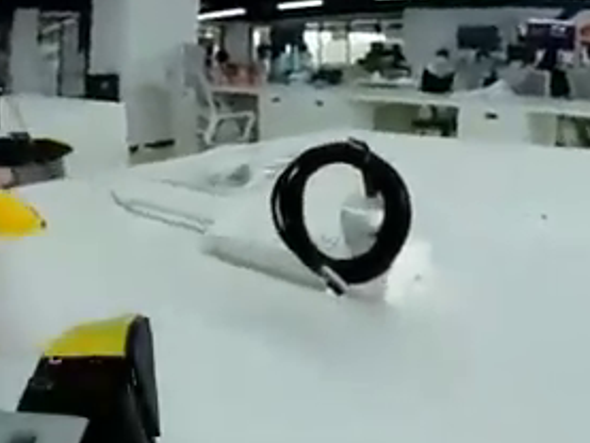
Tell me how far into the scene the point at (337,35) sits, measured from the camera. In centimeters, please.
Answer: 487.3 cm
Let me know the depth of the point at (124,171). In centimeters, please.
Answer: 78.1 cm
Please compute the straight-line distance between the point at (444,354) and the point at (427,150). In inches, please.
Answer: 28.7 in
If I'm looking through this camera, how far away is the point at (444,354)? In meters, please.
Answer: 0.274 m
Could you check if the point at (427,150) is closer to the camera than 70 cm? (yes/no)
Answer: no
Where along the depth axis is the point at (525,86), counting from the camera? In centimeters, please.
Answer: 326.1 cm
